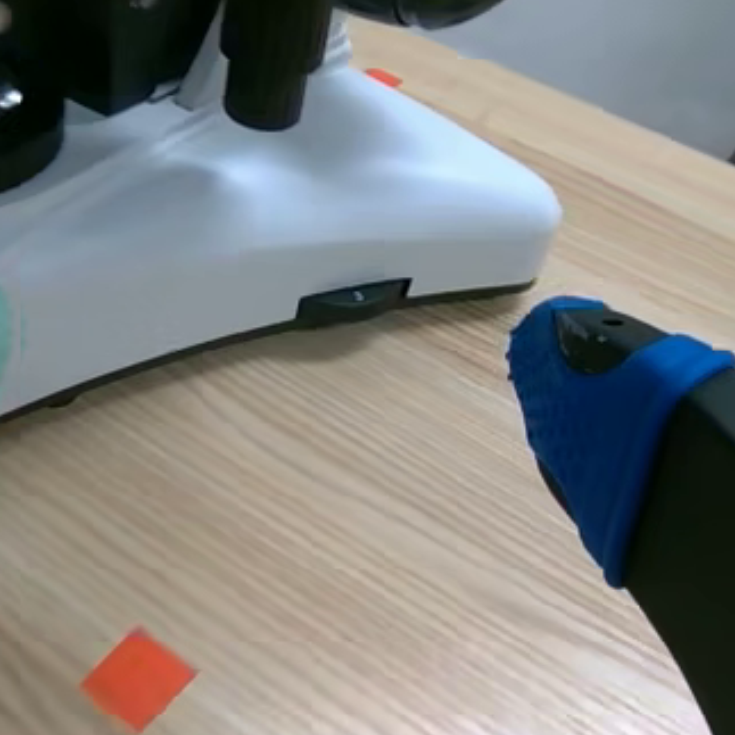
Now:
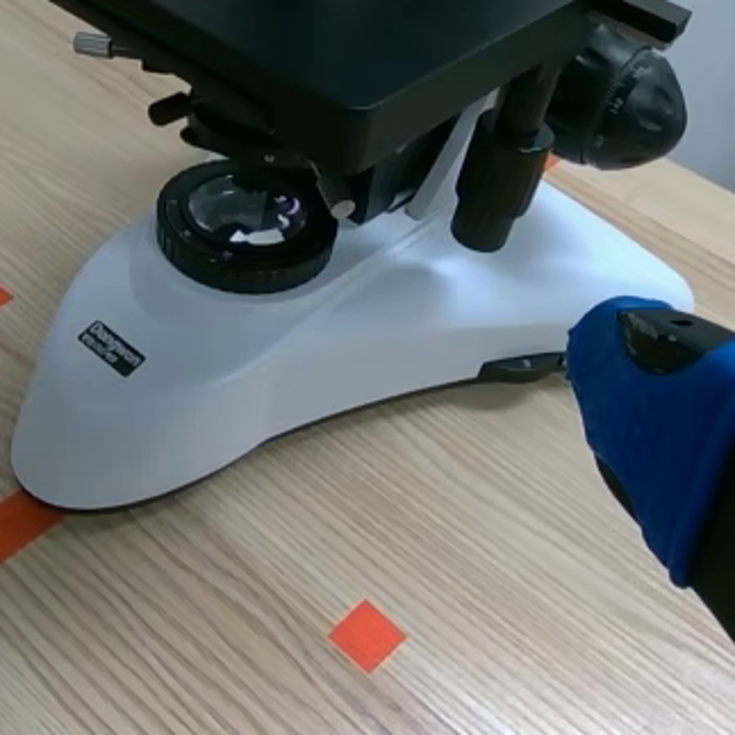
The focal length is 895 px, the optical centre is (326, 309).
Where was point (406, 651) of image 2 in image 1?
[195, 696]
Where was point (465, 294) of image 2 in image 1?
[267, 208]
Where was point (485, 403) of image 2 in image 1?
[310, 352]
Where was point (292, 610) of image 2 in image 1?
[27, 655]
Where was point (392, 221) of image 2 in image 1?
[155, 113]
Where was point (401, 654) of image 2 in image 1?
[189, 700]
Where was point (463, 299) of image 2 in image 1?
[264, 214]
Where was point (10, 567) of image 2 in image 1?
out of view
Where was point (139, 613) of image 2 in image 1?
out of view
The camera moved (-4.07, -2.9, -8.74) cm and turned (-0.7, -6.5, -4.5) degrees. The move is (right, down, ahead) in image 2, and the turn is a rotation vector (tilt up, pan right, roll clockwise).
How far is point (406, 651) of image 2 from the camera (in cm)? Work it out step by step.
Same point in image 1: (195, 696)
Lens distortion: small
Without the rotation = (195, 696) rotated by (0.7, 6.5, 4.5) degrees = (269, 671)
Shift in x = 269 - 406 = -137 px
Pixels from centre = 269 - 326 = -57 px
Depth = (focal length × move right - pixels from centre × move ahead) / shift = (895 × (-4.07) - (-57) × (-8.74)) / (-137) = (-3642.65 - 498.18) / (-137) = -4140.83 / (-137) = 30.2 cm
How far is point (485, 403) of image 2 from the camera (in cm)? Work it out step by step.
Same point in image 1: (310, 352)
Lens distortion: small
Without the rotation = (310, 352) rotated by (0.7, 6.5, 4.5) degrees = (409, 344)
Shift in x = 409 - 485 = -76 px
Pixels from centre = 409 - 326 = 83 px
Depth = (focal length × move right - pixels from centre × move ahead) / shift = (895 × (-4.07) - 83 × (-8.74)) / (-76) = (-3642.65 - (-725.42)) / (-76) = -2917.23 / (-76) = 38.4 cm
